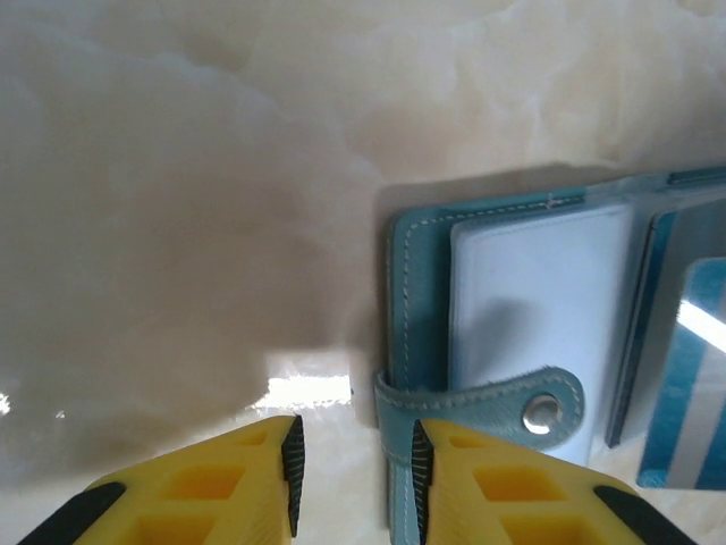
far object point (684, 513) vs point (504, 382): point (684, 513)
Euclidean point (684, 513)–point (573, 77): 0.26 m
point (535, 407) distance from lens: 0.10 m
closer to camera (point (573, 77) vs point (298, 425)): point (298, 425)
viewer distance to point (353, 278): 0.10 m
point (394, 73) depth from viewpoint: 0.09 m
